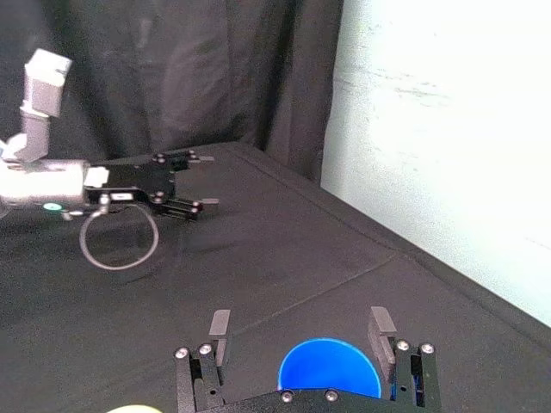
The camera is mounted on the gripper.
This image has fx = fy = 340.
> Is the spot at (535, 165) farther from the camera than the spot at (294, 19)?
No
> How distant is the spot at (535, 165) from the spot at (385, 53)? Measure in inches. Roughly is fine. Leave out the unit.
16
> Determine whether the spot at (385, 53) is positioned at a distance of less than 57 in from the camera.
Yes
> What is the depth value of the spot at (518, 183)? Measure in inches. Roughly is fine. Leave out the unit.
24
